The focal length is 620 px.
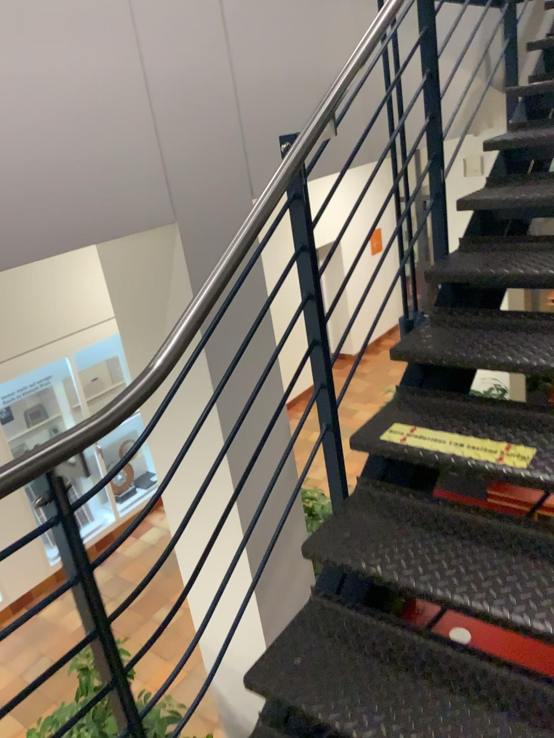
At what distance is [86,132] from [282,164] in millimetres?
1045

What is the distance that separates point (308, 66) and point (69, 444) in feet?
9.01

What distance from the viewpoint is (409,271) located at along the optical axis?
7.40 ft

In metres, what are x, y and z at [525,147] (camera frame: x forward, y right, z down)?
(2.44, 0.98, -0.84)

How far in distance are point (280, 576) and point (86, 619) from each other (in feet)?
7.65

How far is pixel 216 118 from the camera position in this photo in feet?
8.67

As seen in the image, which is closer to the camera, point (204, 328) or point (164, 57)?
point (204, 328)

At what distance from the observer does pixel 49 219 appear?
2.05m

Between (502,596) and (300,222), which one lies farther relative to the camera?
(300,222)

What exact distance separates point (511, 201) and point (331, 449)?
1232 millimetres

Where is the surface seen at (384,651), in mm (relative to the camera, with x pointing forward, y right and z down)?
(1513, 265, 712)

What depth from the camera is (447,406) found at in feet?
6.20

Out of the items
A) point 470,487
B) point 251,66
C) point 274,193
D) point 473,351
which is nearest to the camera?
point 274,193

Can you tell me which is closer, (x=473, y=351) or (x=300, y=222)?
(x=300, y=222)

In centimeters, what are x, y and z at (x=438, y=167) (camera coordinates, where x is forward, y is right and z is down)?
(216, 57, -68)

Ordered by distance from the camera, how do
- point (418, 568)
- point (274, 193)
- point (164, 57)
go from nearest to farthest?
1. point (274, 193)
2. point (418, 568)
3. point (164, 57)

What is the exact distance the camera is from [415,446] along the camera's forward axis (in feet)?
5.56

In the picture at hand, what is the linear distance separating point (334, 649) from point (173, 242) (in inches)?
68.4

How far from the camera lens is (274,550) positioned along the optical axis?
343cm

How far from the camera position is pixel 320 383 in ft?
5.73

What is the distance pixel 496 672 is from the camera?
1.39m

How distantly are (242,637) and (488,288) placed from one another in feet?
8.46

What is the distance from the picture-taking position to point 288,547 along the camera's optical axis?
11.4ft
